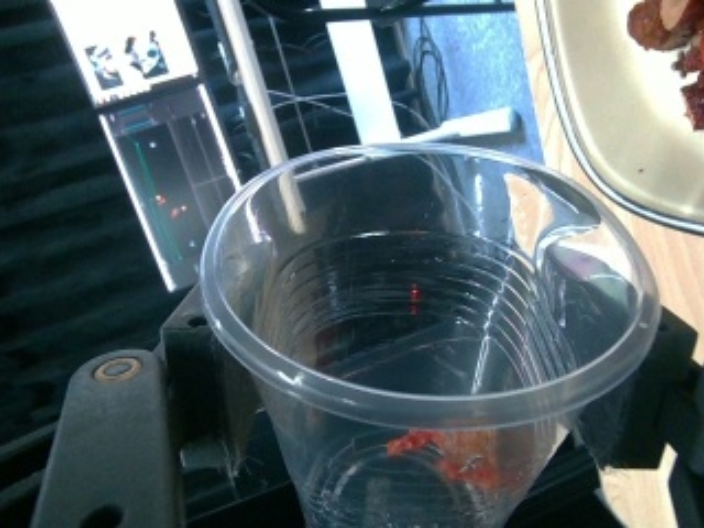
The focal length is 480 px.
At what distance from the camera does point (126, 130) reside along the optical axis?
1.637 m

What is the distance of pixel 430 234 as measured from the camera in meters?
0.128

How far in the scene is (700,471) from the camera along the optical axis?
0.223ft

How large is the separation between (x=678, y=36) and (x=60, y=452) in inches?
6.69

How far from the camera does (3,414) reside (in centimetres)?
195.1

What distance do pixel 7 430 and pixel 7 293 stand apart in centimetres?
58.3

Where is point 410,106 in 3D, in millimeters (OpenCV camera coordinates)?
(245, -659, 1995)

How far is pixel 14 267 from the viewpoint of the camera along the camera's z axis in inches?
72.54

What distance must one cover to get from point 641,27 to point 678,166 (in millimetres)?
42

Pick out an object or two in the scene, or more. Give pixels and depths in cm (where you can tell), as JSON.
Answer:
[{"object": "dish", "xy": [665, 166], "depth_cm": 14.5}, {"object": "clear plastic cup", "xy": [423, 320]}]

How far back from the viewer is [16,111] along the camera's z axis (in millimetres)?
1729

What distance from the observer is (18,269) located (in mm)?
1846

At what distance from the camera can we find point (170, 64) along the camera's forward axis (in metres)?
1.586

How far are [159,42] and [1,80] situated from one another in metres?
0.631

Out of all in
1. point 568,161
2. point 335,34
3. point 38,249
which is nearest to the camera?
point 568,161

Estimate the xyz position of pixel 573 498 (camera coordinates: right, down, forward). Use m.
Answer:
(0.624, 0.661, 1.326)

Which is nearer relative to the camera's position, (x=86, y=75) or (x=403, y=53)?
(x=86, y=75)
